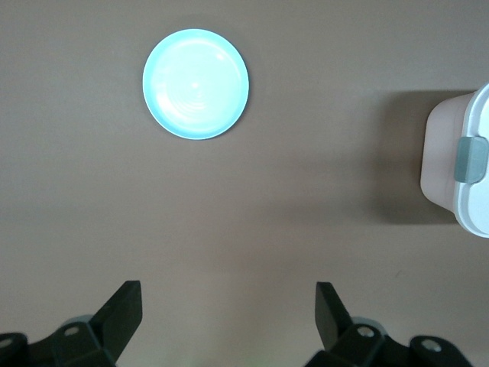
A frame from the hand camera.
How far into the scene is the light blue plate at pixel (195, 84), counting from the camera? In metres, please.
0.53 m
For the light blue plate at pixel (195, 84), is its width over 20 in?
no
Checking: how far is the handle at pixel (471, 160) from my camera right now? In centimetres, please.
41 cm
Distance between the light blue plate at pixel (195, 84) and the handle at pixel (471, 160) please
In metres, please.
0.45 m
